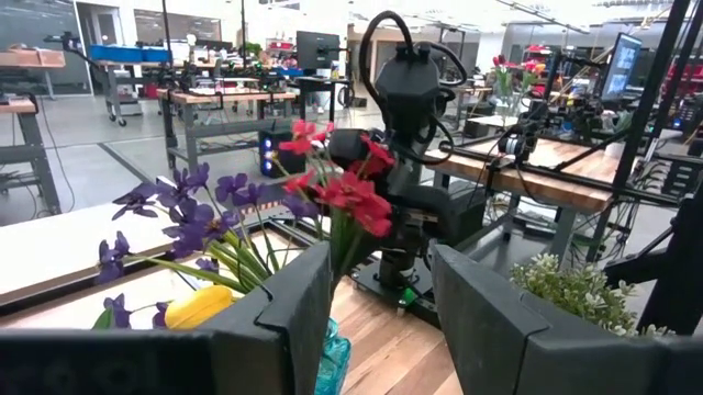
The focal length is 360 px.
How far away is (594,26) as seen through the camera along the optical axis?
4.634m

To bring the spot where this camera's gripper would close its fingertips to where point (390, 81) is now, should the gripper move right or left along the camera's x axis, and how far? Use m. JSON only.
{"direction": "right", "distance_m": 0.026}

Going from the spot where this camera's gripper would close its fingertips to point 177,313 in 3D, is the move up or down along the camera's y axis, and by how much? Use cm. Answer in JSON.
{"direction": "down", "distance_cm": 8.1}

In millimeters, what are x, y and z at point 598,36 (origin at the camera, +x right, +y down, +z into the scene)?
(3241, -2173, 4665)

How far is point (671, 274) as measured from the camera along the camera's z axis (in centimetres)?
35.1

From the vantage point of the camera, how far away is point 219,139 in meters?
3.654

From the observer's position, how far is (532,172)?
1.470 m

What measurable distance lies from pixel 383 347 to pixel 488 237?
81.09 inches

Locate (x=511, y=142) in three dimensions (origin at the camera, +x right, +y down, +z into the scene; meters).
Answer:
(0.702, -0.260, 1.579)

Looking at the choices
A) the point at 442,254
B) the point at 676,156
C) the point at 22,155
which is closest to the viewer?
the point at 442,254

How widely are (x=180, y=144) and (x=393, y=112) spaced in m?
3.816

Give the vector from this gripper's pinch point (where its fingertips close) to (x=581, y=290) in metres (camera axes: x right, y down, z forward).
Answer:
(0.214, 0.069, 0.237)

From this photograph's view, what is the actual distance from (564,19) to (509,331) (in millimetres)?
5836

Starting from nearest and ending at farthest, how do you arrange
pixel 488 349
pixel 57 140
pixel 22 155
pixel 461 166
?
pixel 488 349 → pixel 461 166 → pixel 22 155 → pixel 57 140

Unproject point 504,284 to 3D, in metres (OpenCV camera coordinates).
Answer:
(0.034, 0.019, 0.079)

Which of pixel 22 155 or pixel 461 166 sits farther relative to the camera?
pixel 22 155

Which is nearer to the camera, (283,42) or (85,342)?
(85,342)

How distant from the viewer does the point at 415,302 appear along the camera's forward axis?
1.990 feet

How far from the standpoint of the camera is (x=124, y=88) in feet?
17.049

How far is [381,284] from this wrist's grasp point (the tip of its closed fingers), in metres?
0.558

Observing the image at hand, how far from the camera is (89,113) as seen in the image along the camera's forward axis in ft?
16.614

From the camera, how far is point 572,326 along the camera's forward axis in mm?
62

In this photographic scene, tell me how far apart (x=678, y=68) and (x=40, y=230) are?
8.128 feet

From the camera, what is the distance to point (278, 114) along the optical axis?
12.209 feet

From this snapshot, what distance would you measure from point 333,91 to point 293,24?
1.896 meters

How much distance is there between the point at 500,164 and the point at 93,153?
4259mm

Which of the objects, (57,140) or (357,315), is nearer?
(357,315)
